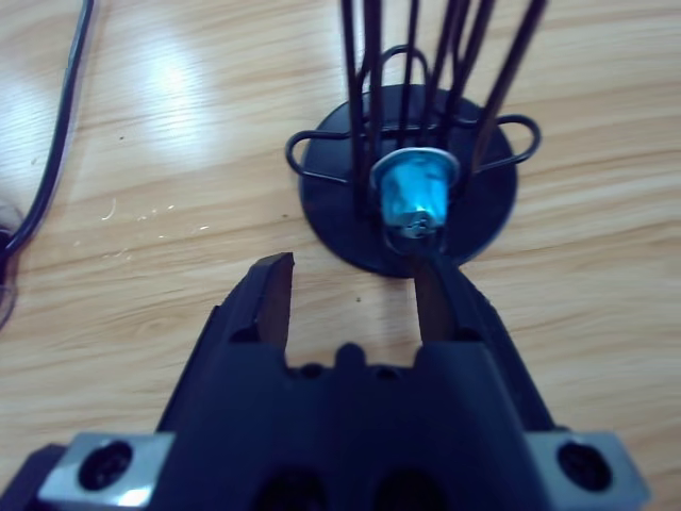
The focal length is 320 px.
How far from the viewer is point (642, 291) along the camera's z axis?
14.5cm

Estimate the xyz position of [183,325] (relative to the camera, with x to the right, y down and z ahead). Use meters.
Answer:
(-0.082, 0.027, 0.156)

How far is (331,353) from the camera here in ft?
0.481

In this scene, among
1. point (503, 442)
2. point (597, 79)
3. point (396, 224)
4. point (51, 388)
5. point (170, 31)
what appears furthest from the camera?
point (170, 31)

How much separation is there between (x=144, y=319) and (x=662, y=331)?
9.65 inches

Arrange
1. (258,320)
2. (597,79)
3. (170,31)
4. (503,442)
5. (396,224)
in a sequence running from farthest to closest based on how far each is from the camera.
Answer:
(170,31) → (597,79) → (396,224) → (258,320) → (503,442)

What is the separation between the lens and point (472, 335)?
0.073 m

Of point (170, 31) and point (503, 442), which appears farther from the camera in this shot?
point (170, 31)

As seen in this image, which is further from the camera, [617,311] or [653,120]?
[653,120]

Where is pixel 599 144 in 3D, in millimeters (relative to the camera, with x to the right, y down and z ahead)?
(135, -68, 168)

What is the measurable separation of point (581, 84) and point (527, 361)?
163 millimetres

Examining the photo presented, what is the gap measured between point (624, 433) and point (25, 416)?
274 mm

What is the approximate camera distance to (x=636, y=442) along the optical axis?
127 mm

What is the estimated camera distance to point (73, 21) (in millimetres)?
228

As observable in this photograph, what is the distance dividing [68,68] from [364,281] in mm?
248

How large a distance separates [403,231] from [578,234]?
9.3 centimetres

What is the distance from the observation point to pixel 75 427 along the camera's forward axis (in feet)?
0.474

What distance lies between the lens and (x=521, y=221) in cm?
15.9

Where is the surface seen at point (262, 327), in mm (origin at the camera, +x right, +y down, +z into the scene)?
(-21, 14, 76)

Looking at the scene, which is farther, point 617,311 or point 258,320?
point 617,311

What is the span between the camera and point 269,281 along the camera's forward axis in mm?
89

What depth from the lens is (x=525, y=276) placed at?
151 millimetres

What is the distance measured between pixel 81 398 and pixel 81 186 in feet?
0.394
